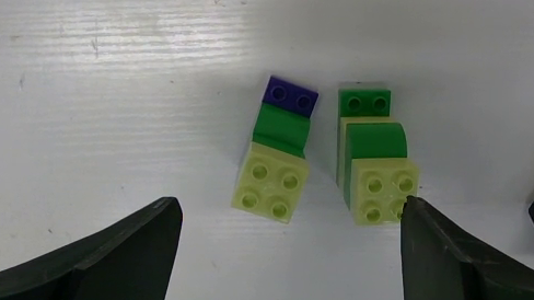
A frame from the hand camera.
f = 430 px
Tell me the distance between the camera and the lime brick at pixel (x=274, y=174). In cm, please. 21.5
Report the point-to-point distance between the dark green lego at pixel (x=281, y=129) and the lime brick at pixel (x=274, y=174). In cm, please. 4.5
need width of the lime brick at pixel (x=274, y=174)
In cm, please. 3.2
